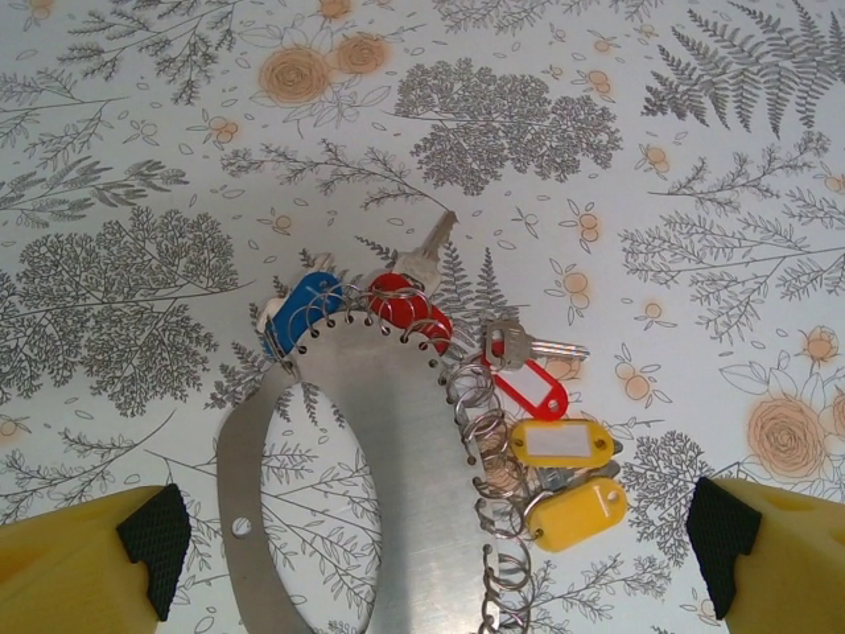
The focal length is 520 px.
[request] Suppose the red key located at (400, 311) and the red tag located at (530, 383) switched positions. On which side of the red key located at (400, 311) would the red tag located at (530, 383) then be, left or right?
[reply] left
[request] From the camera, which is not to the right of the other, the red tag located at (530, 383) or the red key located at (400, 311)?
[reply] the red key
